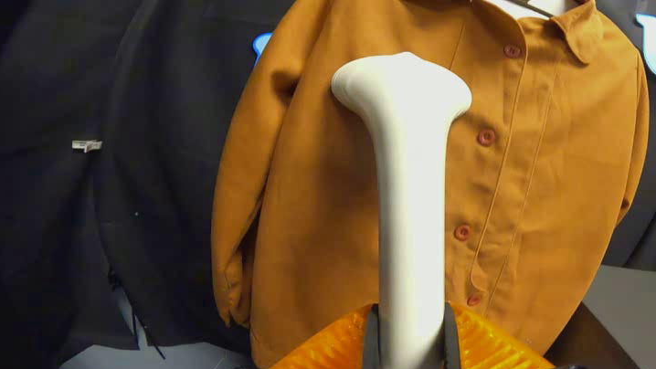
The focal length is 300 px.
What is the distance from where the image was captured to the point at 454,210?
24.0 centimetres

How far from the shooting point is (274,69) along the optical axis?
249 millimetres

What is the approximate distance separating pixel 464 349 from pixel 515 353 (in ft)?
0.06

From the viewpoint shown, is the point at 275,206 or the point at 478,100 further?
the point at 275,206

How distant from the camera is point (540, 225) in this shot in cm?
22.5

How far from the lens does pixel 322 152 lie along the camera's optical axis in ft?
0.83

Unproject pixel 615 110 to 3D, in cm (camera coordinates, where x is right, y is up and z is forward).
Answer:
(29.0, 9.2, 19.4)

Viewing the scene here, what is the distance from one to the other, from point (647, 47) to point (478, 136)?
963 mm

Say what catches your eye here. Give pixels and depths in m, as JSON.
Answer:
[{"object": "white garment steamer", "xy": [407, 204], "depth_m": 0.126}, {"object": "brown buttoned shirt", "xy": [334, 187], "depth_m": 0.255}]

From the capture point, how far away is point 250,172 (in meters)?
0.27

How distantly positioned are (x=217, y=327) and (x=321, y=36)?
42.87 inches

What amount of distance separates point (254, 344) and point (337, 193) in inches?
9.77

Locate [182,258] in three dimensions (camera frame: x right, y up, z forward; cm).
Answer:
(-47.1, -25.2, 83.0)

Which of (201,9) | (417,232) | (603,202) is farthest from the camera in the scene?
(201,9)

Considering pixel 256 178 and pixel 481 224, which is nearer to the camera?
pixel 481 224

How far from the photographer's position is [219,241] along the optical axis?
29.6 cm

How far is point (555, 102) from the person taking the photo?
207 millimetres

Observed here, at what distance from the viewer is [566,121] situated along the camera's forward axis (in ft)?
0.68
